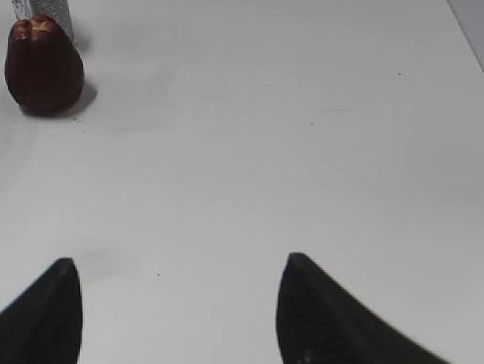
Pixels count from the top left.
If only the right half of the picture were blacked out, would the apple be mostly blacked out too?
no
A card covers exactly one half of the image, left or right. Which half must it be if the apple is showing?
right
